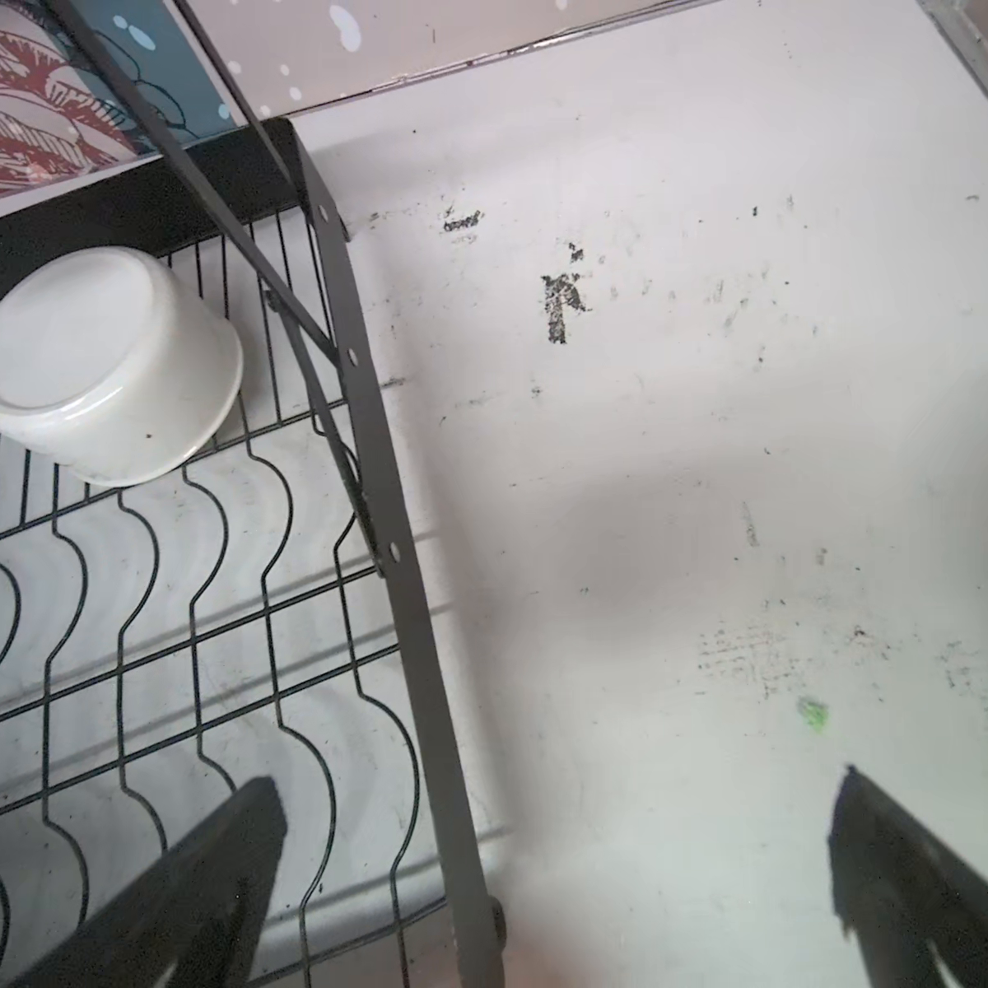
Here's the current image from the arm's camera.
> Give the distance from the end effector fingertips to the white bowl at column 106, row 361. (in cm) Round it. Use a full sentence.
Measured at the fingertips, my distance to the white bowl is 28 centimetres.
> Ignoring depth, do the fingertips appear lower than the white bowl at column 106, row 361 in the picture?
Yes.
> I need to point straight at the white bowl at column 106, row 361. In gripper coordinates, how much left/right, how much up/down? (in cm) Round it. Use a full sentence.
Move the gripper 20 centimetres to the left and 2 centimetres up.
